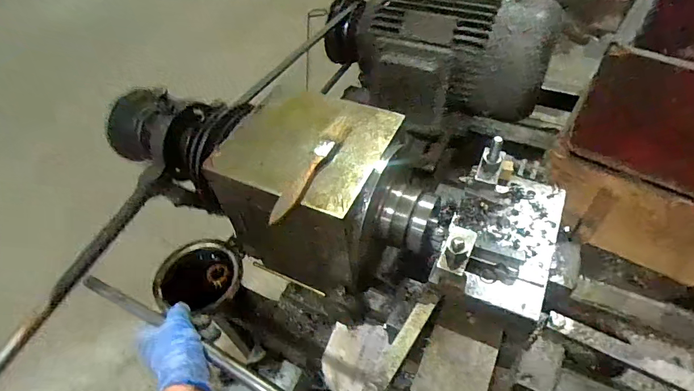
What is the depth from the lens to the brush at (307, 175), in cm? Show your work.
Edge pixels: (346, 117), (269, 225)
True size across the view ≈ 13.3 cm
Size in pixels = √((346 - 269)² + (225 - 117)²) = 133 px
Focal length ≈ 410 px
Distance = focal length · true size / size in pixels = 410 · 13.3 / 133 = 41.0 cm
